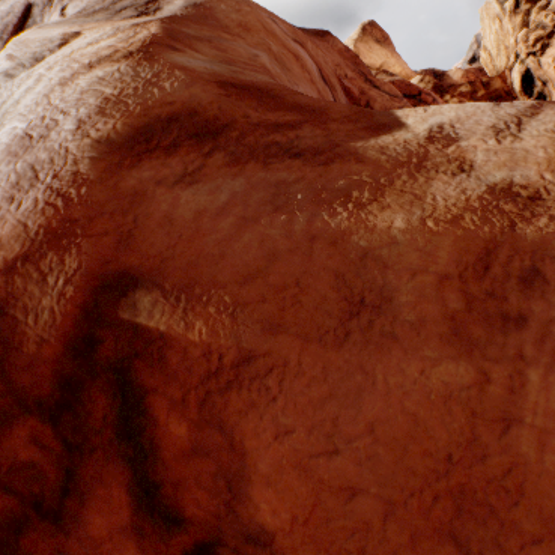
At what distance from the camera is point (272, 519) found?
2.84 meters

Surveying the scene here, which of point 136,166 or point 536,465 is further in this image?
point 136,166

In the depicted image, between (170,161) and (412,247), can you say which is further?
(170,161)

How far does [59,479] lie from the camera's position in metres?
3.27

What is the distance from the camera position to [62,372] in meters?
3.18

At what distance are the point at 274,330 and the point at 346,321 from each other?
40cm

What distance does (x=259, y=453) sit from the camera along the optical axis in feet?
9.21

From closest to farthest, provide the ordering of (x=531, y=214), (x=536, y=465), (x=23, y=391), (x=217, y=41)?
(x=536, y=465)
(x=531, y=214)
(x=23, y=391)
(x=217, y=41)

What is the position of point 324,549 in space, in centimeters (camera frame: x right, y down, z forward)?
(26, 139, 278)

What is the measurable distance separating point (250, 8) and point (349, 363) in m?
5.57

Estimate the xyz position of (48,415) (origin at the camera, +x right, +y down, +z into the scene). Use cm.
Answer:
(-139, 81, 325)

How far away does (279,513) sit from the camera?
2826 mm

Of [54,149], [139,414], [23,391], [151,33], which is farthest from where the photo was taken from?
[151,33]

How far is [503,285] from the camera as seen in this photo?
257 cm

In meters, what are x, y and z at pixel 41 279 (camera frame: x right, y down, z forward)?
(-1.50, -0.02, 3.23)

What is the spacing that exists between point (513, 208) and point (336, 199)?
107cm

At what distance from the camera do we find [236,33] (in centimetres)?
575

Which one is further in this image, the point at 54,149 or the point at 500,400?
the point at 54,149

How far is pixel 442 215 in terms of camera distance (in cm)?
280

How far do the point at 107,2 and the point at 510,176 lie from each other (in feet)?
22.9

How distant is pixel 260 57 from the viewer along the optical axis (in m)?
5.36

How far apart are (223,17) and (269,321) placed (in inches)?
195

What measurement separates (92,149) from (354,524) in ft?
9.46
